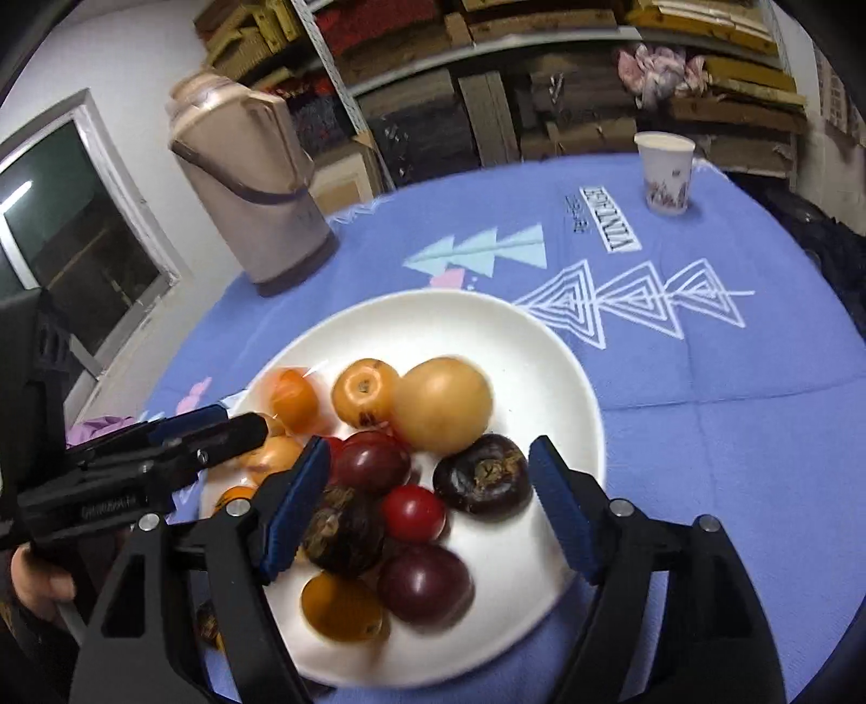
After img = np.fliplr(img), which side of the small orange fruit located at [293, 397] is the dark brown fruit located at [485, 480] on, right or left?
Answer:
left
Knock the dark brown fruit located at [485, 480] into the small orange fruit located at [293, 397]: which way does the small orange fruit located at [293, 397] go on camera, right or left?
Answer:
left
